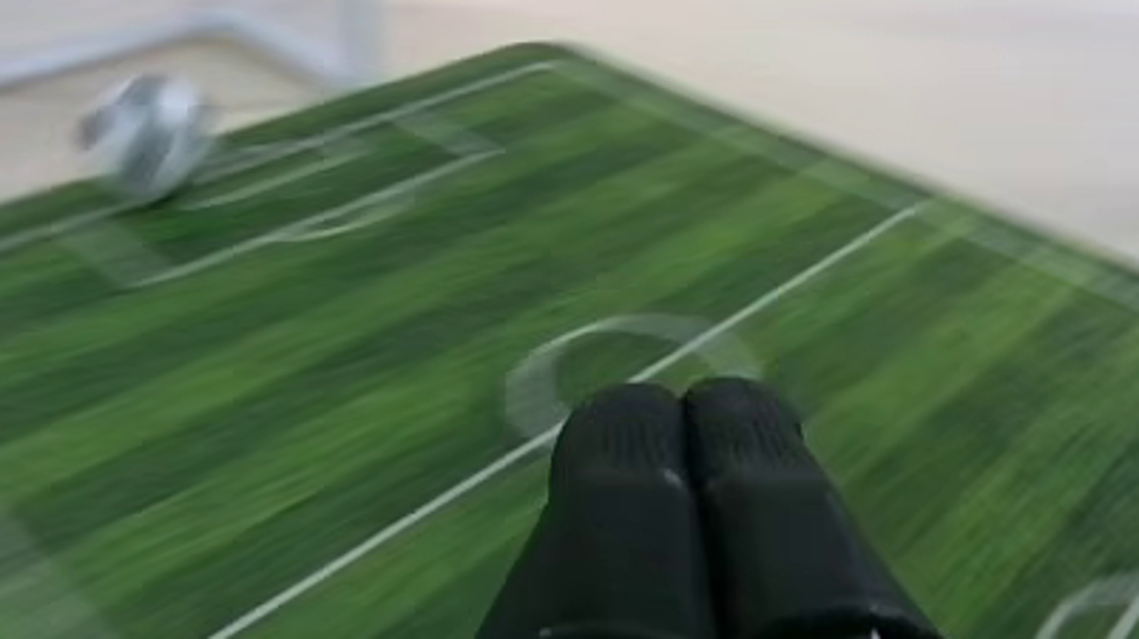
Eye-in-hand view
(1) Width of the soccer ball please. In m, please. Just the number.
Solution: 0.024
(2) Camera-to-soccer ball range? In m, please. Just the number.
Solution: 0.204
